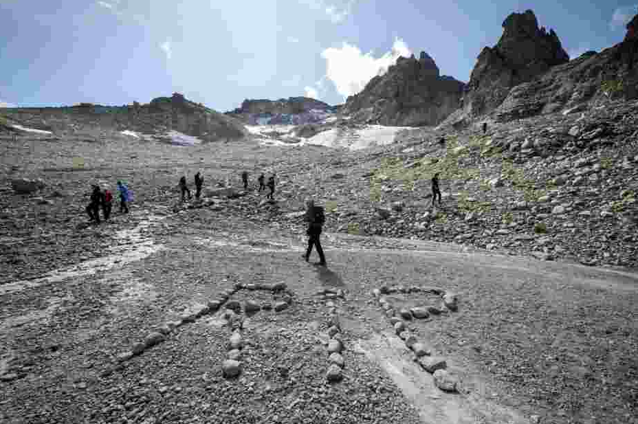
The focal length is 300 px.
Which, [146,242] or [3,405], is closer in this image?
[3,405]

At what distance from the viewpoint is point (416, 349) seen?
5516 millimetres

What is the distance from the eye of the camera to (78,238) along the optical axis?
12.6 metres

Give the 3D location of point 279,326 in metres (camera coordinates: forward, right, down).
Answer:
(6.24, -0.81, 2.37)

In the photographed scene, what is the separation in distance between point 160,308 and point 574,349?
28.1 ft

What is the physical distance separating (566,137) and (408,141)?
1012 inches

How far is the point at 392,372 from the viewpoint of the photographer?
499 centimetres

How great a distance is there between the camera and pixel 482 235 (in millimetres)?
15107

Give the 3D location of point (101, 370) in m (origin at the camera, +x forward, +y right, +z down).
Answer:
(5.06, -3.59, 2.63)

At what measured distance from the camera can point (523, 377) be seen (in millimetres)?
4943

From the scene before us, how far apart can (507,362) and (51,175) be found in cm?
3597

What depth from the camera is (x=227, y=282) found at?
850cm

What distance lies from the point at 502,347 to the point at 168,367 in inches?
240

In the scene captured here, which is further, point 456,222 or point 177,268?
point 456,222

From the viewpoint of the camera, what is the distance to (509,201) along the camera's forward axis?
17.4 m

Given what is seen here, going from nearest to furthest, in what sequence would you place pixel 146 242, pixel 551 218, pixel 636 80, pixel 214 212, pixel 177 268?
pixel 177 268, pixel 146 242, pixel 551 218, pixel 214 212, pixel 636 80

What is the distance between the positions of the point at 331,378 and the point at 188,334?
9.91ft

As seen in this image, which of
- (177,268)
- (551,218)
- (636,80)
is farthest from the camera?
(636,80)

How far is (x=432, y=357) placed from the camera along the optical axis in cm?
521

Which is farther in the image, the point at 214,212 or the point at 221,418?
the point at 214,212

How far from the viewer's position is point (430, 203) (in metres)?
19.7

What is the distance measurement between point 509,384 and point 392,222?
13033 millimetres

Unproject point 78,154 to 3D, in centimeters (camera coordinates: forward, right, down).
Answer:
(4488, -3490, -836)
